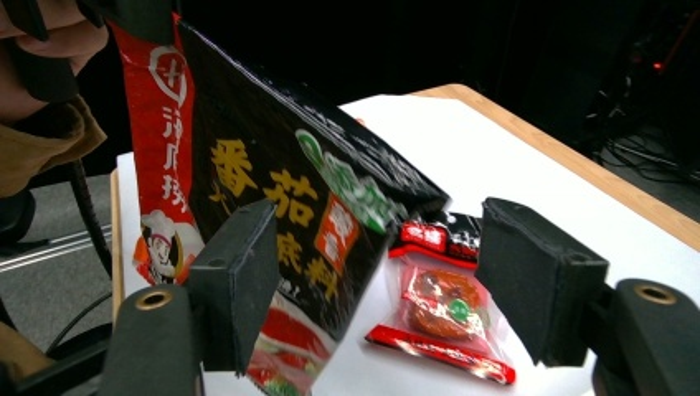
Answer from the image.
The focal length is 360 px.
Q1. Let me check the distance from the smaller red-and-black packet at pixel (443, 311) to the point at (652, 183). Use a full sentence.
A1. A straight line from the smaller red-and-black packet at pixel (443, 311) to the point at (652, 183) would be 66.5 inches long.

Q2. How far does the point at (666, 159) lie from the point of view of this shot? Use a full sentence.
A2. The point at (666, 159) sits 61.4 inches from the camera.

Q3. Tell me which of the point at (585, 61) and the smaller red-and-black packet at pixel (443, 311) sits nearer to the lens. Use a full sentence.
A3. Of the two, the point at (585, 61) and the smaller red-and-black packet at pixel (443, 311), the one nearest the camera is the smaller red-and-black packet at pixel (443, 311).

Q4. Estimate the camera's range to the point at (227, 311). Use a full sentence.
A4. From the lens, the point at (227, 311) is about 2.6 inches away.

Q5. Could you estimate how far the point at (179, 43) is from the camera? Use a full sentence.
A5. From where the picture was taken, the point at (179, 43) is about 5.3 inches away.

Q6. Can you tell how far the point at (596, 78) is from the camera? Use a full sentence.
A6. The range from the camera to the point at (596, 78) is 52.9 inches.

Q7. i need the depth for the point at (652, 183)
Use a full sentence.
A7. The camera depth at the point at (652, 183) is 58.0 inches.

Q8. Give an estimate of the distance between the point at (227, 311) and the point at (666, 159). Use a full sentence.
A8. A straight line from the point at (227, 311) to the point at (666, 159) would be 81.1 inches long.

